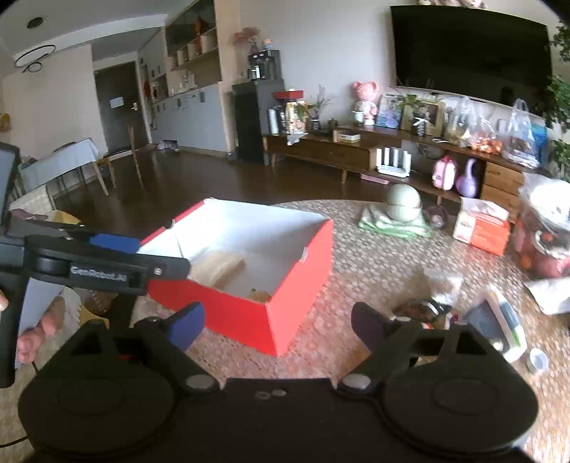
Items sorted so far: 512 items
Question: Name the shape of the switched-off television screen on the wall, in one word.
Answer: Rectangular

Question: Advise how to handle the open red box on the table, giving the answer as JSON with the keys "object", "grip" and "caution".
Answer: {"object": "open red box", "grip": "pinch one side wall gently or support it from both sides", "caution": "keep it level so the contents do not spill out, and avoid crushing the walls"}

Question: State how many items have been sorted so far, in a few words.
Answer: 512 items

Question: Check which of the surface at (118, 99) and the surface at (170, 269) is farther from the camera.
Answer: the surface at (118, 99)

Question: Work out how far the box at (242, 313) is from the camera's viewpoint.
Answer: roughly 30 cm

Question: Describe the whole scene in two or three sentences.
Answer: A speckled tabletop in a home holds an open red box with a white interior, along with various small items and packages. Black gripper parts fill the foreground, and a hand is visible at the left edge. Behind the table are a long wooden cabinet covered with objects, a wall-mounted television and a dark floor leading to a white table and a door.

